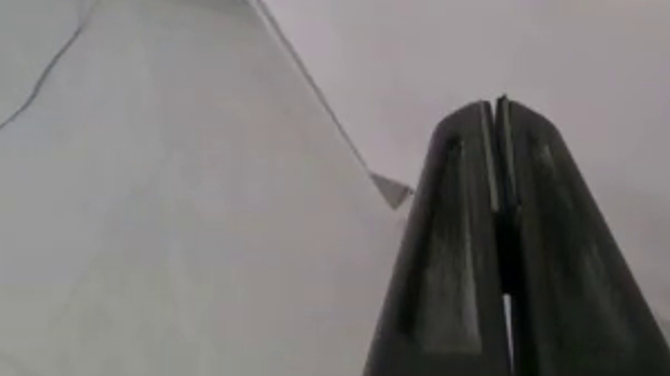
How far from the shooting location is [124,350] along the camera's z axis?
120.7cm

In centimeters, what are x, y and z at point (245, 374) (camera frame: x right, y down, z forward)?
(-12.9, 27.4, 111.8)

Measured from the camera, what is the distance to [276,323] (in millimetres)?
1131

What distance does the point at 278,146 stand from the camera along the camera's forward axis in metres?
1.272

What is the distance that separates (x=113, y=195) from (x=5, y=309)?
252 millimetres

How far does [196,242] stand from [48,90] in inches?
20.15

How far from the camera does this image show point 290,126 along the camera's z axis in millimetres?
1279

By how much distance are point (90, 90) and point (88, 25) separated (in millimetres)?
160

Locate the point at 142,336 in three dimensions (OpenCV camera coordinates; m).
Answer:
(-0.297, 0.231, 1.207)

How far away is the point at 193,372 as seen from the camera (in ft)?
3.777

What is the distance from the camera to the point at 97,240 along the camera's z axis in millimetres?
1323

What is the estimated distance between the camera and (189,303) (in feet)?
3.943

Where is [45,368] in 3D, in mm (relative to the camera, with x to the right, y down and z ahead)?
(-452, 284, 1245)

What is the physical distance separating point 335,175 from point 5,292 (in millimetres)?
602

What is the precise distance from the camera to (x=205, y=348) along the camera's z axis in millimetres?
1158

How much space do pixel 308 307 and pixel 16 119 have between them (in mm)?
761

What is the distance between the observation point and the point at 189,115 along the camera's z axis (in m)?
1.374

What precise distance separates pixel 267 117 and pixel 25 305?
1.666 ft
